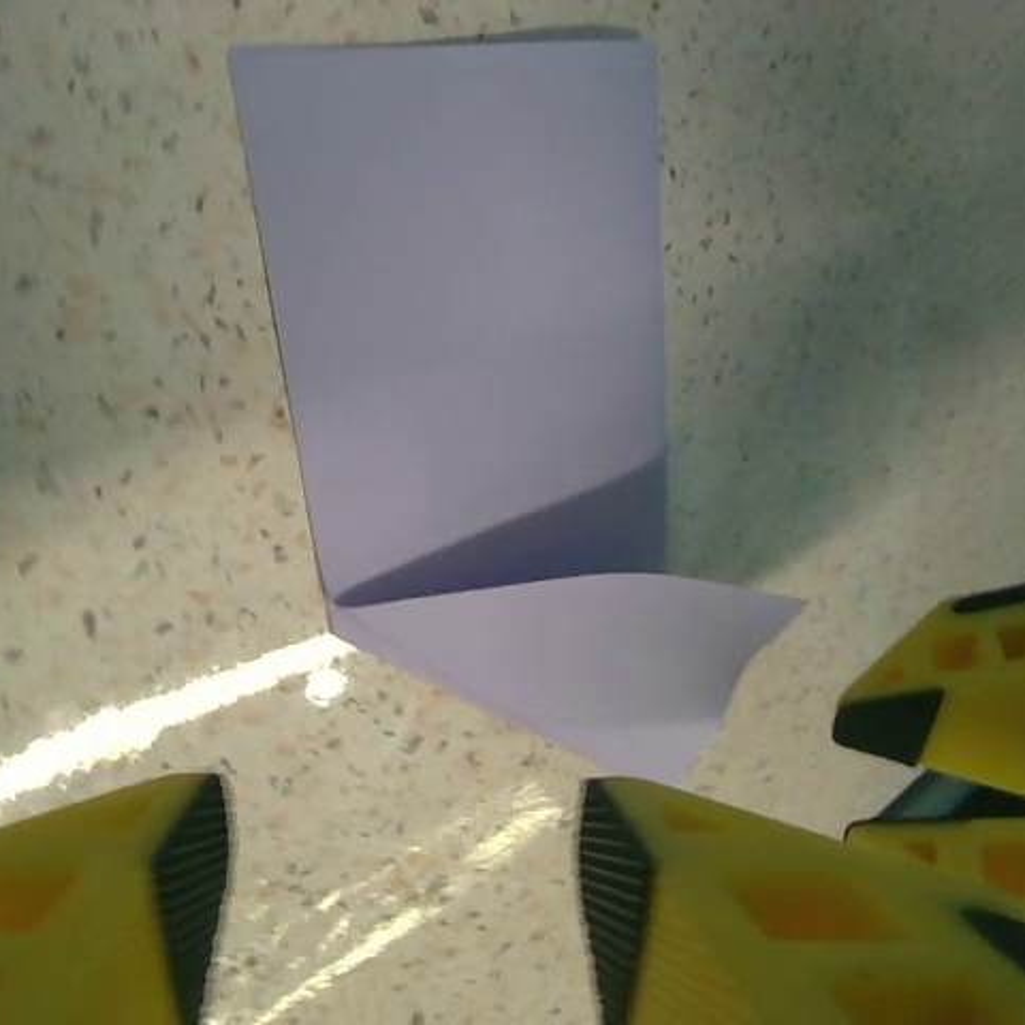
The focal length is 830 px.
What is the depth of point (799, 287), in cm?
23.2
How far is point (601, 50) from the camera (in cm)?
17.5
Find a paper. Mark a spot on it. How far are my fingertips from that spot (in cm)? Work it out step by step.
Where the fingertips would meet: at (401, 816), depth ≈ 9.3 cm
Paper: at (460, 193), depth ≈ 16.1 cm
Forward = object depth − fingertip depth = 16.1 − 9.3 = 6.8 cm
Right of the fingertips ≈ 1.2 cm
Down from the fingertips ≈ -9.6 cm
Distance = √(forward² + right² + down²) = √(6.8² + 1.2² + (-9.6)²) = 11.8 cm
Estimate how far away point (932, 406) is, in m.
0.291
